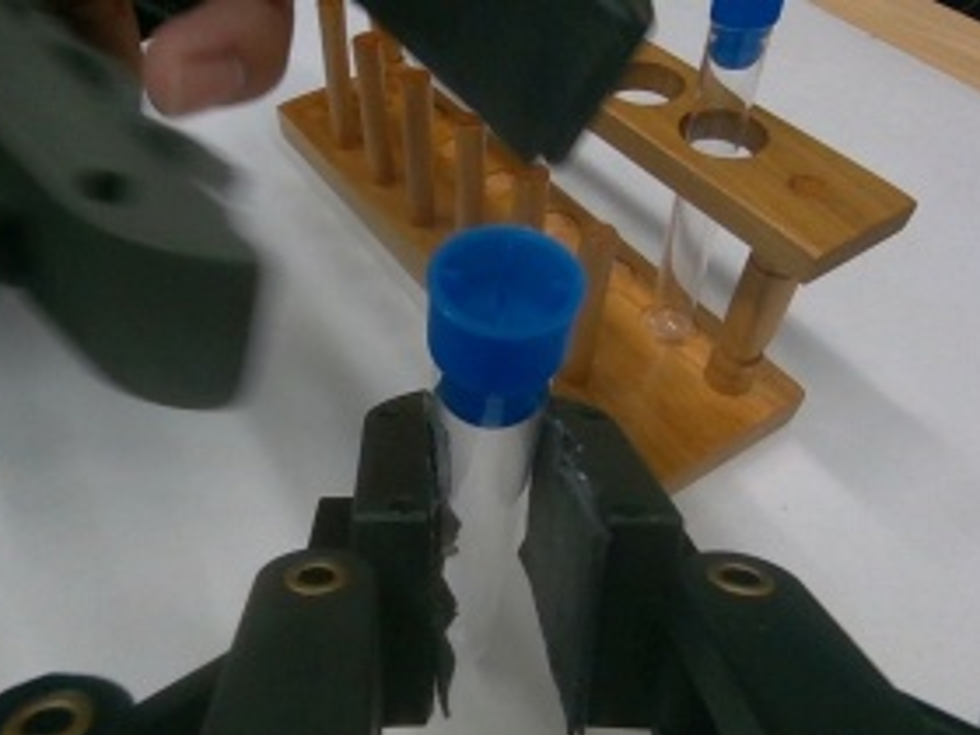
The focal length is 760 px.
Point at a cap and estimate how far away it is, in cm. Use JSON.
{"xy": [505, 323], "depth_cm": 6.7}
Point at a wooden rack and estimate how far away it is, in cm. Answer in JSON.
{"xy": [705, 176], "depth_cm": 18.6}
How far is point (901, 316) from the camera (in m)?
0.270
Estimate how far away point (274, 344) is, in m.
0.274
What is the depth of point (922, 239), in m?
0.293
